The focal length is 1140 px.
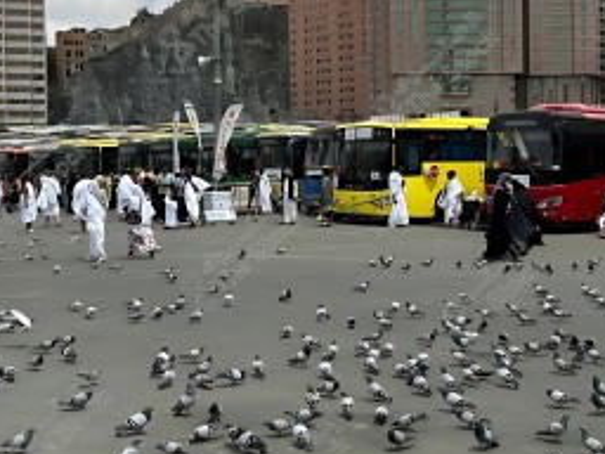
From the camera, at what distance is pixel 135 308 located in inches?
482

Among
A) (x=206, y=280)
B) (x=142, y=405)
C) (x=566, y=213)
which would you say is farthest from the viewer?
(x=566, y=213)

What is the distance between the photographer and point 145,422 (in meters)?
7.11

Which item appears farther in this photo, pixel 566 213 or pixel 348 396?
pixel 566 213

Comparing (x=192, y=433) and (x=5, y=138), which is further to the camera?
(x=5, y=138)

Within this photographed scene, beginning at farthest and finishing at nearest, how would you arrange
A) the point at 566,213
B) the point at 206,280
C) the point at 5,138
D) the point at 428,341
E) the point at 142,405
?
the point at 5,138 > the point at 566,213 > the point at 206,280 > the point at 428,341 > the point at 142,405

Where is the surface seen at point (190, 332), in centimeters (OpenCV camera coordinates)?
(-111, 103, 1122)

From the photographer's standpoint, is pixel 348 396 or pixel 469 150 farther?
pixel 469 150

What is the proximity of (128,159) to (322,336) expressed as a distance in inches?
1328

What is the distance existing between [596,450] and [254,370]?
3.16 meters

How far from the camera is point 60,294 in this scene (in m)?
14.5

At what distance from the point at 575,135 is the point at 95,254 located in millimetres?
11808

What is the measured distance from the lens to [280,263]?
1854cm

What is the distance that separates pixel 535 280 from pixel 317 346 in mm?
6464

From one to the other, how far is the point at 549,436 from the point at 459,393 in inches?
42.1

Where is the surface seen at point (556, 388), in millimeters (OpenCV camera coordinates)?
(1856, 1180, 8445)

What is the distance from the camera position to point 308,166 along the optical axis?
101 ft

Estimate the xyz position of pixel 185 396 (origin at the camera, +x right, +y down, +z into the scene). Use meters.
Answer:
(-0.78, 1.13, 7.63)

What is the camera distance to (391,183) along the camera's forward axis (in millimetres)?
27494

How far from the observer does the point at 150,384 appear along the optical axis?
8663mm

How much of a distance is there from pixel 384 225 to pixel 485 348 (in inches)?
701

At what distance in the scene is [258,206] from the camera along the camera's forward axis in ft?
108

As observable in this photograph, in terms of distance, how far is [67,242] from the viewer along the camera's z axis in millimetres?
23963
